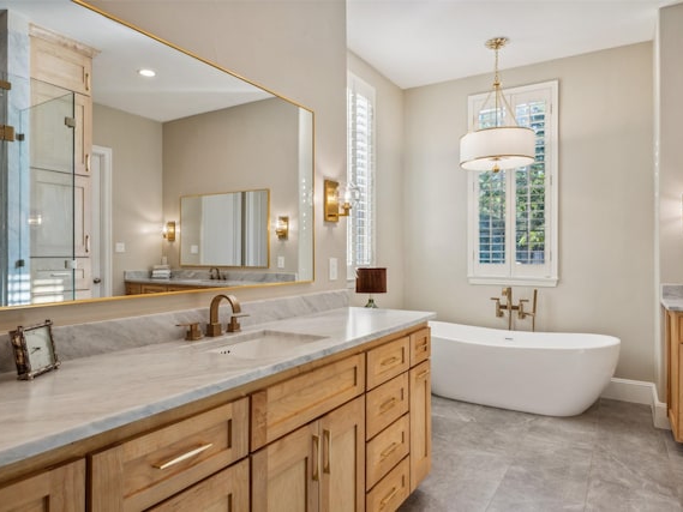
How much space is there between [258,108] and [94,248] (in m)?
1.08

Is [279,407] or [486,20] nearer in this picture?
[279,407]

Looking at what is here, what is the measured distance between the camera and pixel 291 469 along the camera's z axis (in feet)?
4.54

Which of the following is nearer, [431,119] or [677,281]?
[677,281]

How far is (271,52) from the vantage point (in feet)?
7.40

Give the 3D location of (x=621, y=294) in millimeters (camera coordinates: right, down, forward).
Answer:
(2387, 328, 3917)

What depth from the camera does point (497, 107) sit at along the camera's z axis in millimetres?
4367

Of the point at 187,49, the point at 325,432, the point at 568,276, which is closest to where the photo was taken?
the point at 325,432

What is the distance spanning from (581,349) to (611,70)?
243cm

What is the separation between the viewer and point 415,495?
2362 millimetres

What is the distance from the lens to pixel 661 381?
11.0ft

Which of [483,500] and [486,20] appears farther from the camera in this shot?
[486,20]

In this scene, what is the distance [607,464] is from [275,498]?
7.67ft

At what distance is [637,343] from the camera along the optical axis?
152 inches

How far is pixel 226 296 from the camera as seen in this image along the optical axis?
1.73 metres

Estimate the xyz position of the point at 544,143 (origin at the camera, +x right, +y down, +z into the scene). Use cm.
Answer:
(186, -103, 418)

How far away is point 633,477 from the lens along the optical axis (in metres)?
2.57

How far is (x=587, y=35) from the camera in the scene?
3.68 meters

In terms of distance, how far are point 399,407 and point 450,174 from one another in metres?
3.15

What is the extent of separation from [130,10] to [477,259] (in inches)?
146

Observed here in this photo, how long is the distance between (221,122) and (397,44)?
93.7 inches

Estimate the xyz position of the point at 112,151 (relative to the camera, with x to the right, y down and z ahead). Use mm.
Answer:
(-777, -354, 1518)

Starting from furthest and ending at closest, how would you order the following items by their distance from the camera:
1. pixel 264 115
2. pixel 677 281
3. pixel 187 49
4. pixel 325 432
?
pixel 677 281, pixel 264 115, pixel 187 49, pixel 325 432
